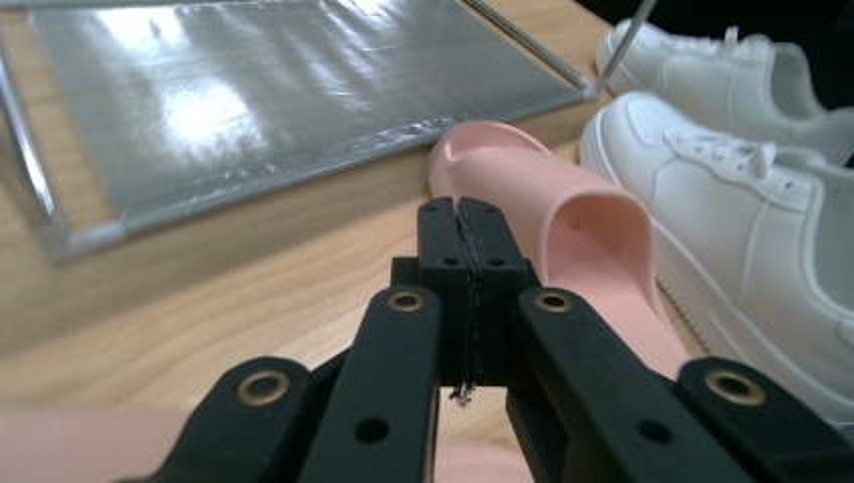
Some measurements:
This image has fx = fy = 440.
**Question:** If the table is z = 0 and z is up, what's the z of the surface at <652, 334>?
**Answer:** Its height is 3.0 centimetres.

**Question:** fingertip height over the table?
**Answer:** The tips are 13.8 centimetres up.

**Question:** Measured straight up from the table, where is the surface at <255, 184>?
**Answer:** Its height is 0.0 centimetres.

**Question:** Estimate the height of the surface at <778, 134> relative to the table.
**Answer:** It's 7.2 centimetres up.

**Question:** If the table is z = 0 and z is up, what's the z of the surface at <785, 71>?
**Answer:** It's 10.2 centimetres up.

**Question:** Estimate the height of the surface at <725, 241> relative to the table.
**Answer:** Its height is 6.0 centimetres.

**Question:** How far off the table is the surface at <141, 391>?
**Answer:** It's 0.0 centimetres up.

